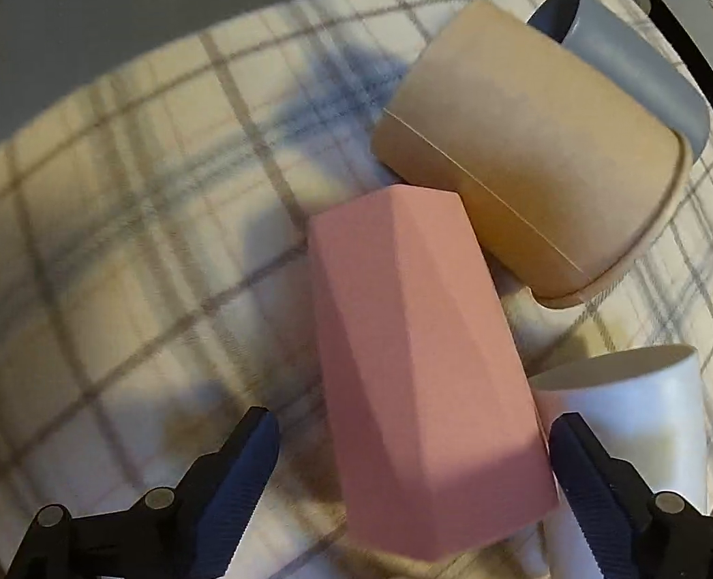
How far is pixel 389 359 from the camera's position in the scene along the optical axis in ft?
0.328

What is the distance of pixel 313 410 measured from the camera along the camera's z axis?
144 mm

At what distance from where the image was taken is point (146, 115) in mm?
149

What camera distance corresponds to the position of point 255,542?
0.423ft

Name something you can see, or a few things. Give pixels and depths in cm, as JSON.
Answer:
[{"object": "pink cup", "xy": [422, 362], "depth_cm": 9.8}]

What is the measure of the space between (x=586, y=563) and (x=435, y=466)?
78 mm

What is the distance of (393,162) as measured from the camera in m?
0.144

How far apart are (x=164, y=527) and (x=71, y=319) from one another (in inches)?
3.87

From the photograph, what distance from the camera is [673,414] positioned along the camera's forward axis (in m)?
0.097

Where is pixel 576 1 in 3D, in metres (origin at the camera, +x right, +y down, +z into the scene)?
(0.094, -0.134, 0.138)

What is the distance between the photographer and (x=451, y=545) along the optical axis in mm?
84

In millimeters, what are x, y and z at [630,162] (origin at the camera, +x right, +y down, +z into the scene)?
(79, -39, 100)

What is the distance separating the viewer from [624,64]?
135mm

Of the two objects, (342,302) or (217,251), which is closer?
(342,302)

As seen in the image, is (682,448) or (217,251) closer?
(682,448)

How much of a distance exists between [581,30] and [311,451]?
19.6 cm

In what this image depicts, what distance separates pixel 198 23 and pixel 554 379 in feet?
1.612

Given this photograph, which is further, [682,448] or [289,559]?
[289,559]
